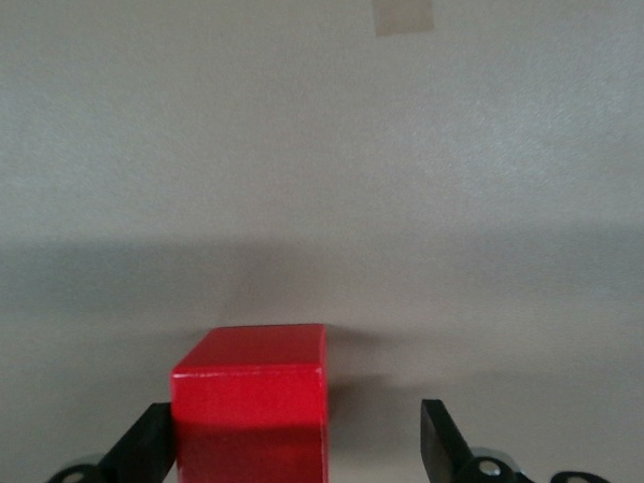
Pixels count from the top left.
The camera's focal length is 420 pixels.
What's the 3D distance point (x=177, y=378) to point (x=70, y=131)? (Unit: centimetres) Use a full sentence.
As the crow flies, point (x=177, y=378) to point (x=70, y=131) is 11.2 centimetres.
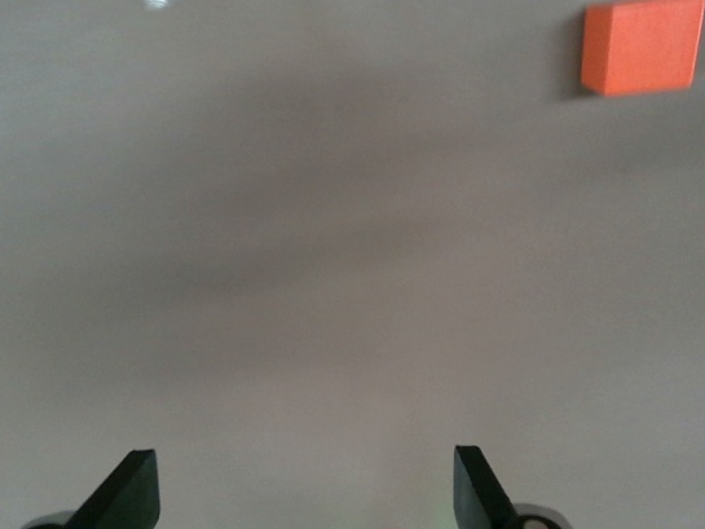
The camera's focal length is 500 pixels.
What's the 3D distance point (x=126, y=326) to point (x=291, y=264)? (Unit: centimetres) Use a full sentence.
As the crow flies, point (x=126, y=326) to point (x=291, y=264) is 18.5 centimetres.
